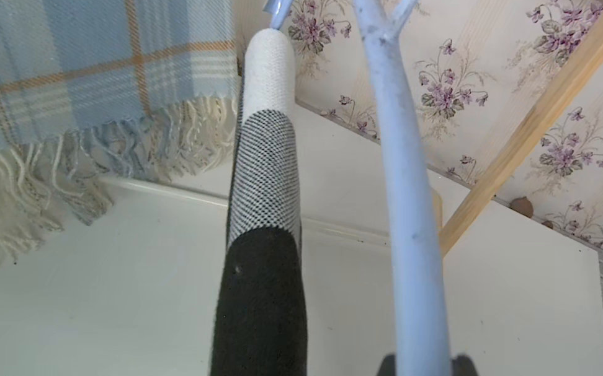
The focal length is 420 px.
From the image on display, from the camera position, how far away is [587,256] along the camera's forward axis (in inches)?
25.09

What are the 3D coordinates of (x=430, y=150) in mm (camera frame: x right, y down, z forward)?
(227, -59, 701)

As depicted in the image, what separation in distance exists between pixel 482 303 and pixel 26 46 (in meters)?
0.56

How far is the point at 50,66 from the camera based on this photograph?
0.40 m

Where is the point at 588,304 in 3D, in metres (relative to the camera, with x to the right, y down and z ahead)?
(0.449, 0.178, 0.585)

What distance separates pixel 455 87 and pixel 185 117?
377mm

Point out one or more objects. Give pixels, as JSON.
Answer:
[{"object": "pale blue hanger", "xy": [403, 169]}]

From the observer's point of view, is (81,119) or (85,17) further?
(81,119)

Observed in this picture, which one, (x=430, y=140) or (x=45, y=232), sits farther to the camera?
(x=430, y=140)

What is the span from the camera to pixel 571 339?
55.3 cm

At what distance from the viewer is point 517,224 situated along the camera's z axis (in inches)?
25.56

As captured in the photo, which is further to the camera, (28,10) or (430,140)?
(430,140)

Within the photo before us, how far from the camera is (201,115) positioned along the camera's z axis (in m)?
0.51

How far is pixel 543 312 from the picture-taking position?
1.867 feet

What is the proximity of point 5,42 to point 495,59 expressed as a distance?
0.52m

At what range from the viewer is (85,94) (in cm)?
43.1

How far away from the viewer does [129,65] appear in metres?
0.43

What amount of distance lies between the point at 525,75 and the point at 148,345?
553 millimetres
